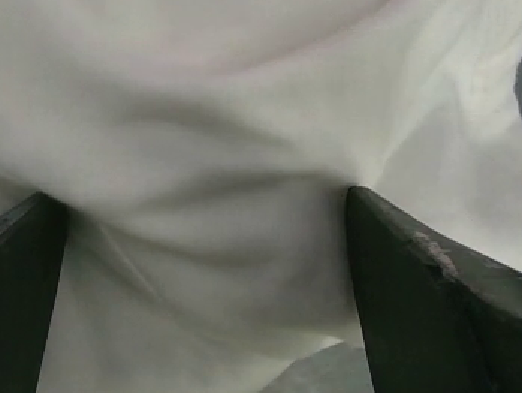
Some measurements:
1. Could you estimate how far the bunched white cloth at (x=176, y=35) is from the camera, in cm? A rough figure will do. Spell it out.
Thirteen centimetres
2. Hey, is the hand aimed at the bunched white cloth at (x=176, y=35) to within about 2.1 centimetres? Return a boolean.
False
